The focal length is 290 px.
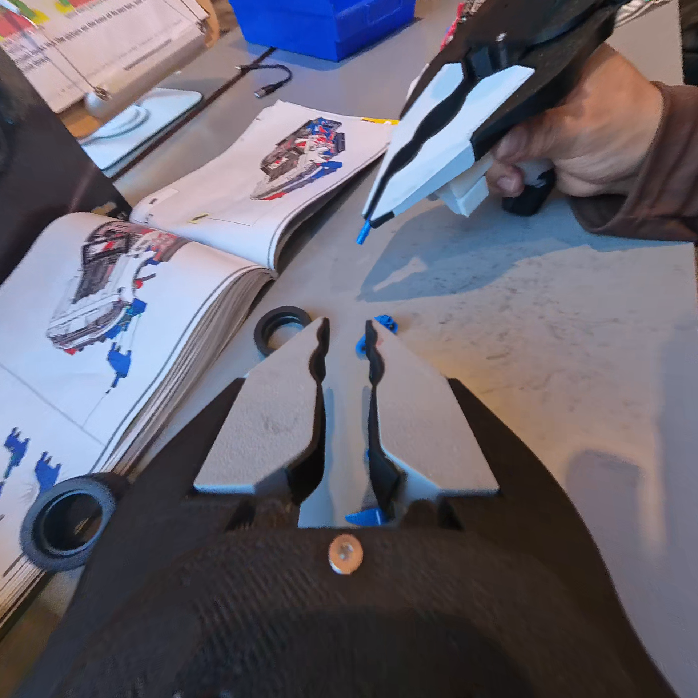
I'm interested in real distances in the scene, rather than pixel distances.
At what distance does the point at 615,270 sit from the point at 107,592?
0.970 feet

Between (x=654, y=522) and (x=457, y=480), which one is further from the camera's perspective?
(x=654, y=522)

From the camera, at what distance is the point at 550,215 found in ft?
0.792

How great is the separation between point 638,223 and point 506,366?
5.57 inches

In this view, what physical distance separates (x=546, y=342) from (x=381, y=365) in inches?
5.80

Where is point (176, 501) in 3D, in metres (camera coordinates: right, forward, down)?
(-0.036, 0.061, 0.032)

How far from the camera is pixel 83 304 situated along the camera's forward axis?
216 mm

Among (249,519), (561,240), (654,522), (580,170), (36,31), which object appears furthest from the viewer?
(36,31)

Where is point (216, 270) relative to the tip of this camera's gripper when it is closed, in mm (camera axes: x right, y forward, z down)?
(-96, 62, -42)

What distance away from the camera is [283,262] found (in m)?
0.259

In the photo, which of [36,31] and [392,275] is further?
[36,31]

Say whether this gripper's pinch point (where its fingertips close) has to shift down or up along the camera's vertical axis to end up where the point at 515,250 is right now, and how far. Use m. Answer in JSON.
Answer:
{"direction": "up", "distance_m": 0.063}

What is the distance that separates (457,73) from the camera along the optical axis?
0.170m

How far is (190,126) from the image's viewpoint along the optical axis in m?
0.421

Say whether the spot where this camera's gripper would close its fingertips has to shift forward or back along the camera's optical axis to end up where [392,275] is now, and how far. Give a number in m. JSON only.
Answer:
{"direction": "forward", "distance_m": 0.083}

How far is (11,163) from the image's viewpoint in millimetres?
234

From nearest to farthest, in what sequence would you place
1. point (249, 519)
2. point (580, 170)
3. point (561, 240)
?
point (249, 519) → point (580, 170) → point (561, 240)

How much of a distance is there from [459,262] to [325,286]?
0.355 feet

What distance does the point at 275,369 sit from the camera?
0.098m

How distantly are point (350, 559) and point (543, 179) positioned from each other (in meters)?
0.281

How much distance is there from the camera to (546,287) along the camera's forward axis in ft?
0.688

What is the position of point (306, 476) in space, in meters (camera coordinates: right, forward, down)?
(-0.010, 0.072, 0.031)

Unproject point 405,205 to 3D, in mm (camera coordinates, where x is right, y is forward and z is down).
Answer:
(33, 173, -85)

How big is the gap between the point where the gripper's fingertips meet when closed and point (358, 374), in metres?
0.055

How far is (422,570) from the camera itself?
0.048 meters

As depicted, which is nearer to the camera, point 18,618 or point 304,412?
point 304,412

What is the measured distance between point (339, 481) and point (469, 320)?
0.137 meters
